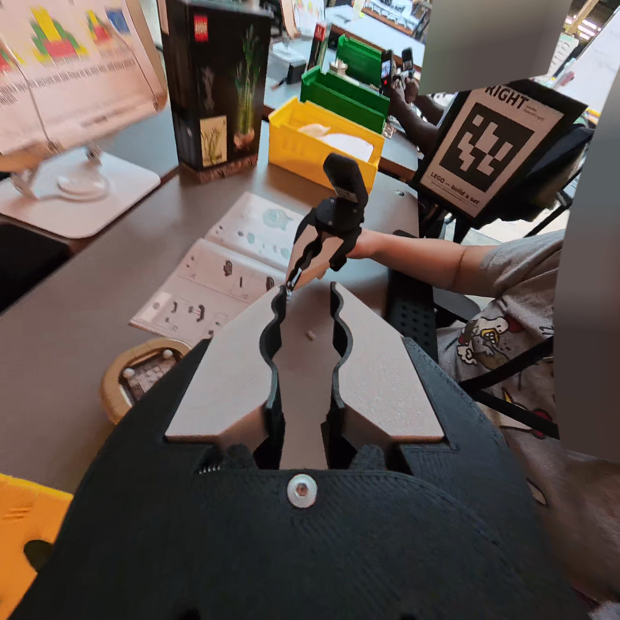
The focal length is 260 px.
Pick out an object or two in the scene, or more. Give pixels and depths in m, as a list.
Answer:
- open white instruction booklet (214, 278): 0.431 m
- grey tabletop (100, 302): 0.359 m

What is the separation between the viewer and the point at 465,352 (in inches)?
16.57

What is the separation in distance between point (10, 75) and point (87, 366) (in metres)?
0.317

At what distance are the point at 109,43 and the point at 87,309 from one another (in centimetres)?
36.4

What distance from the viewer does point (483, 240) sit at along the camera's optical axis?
2298mm

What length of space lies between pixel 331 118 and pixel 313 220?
1.748ft

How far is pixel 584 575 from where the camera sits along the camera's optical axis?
25.0 centimetres

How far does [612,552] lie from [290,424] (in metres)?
0.317

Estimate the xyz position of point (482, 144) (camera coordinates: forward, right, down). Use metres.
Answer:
(0.658, 0.438, -0.419)

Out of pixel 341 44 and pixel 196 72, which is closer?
pixel 196 72

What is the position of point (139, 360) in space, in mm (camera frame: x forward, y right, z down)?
(287, -188, 56)

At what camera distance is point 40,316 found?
327mm

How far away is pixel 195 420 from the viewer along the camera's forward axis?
0.220 ft

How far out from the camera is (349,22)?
1.699m

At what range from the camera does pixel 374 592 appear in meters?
0.039

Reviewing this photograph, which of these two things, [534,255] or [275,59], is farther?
[275,59]

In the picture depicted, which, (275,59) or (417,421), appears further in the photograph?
(275,59)

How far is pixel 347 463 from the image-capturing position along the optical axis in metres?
0.322
